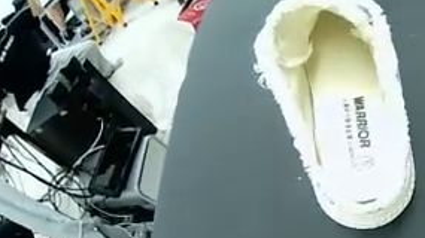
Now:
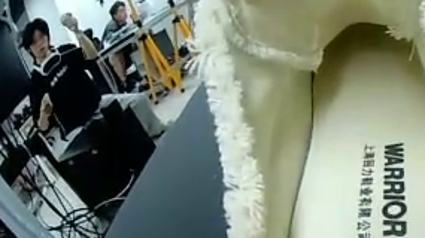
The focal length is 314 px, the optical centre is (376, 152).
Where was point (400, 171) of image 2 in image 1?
[363, 113]
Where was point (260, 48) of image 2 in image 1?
[289, 61]
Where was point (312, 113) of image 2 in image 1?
[309, 83]
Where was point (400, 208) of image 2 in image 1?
[366, 133]
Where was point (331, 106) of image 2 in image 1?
[321, 76]
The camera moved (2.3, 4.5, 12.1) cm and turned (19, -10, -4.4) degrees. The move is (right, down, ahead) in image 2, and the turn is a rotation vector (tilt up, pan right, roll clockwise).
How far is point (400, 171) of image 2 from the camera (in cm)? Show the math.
In image 1: (363, 113)
Lens distortion: small
Corrected for the turn = (363, 113) rotated by (-19, 10, 4.4) degrees = (418, 220)
Shift in y = 220 − 171 = 49 px
Pixels from centre = 220 − 152 = 68 px
Depth = (focal length × move down − pixels from centre × move ahead) ÷ shift = (314 × 4.5 − 68 × 12.1) ÷ 49 = (1413 − 822.8) ÷ 49 = 590.2 ÷ 49 = 12.0 cm
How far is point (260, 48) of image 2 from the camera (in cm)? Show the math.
In image 1: (289, 61)
Lens distortion: too large to triangulate
Depth by eye ≈ 10.9 cm
